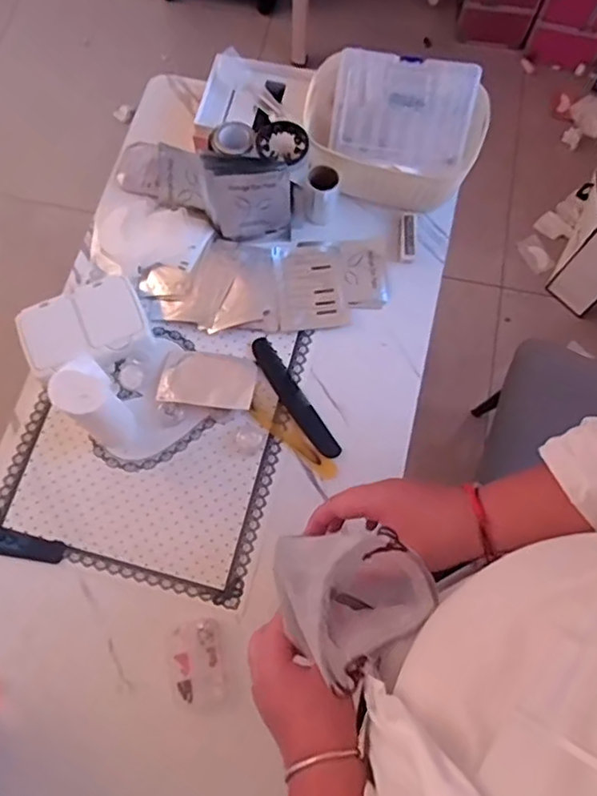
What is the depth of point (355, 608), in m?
0.418
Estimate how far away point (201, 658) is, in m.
0.595
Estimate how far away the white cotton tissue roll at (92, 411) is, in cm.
61.6
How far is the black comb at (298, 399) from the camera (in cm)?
69.0
